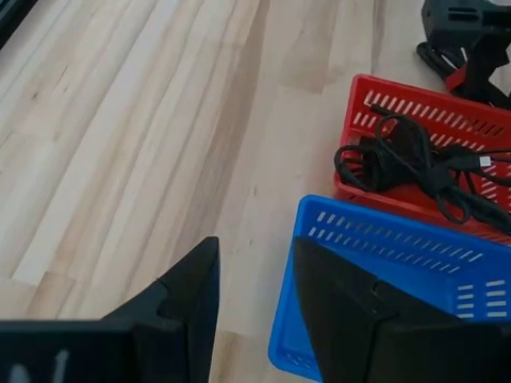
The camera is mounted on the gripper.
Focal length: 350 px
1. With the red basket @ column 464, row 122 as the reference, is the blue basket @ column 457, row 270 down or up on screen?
down
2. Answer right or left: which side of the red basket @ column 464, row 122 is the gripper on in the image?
left
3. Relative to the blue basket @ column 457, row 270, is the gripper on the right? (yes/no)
no
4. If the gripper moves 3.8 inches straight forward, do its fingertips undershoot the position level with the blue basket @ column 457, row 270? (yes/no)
yes
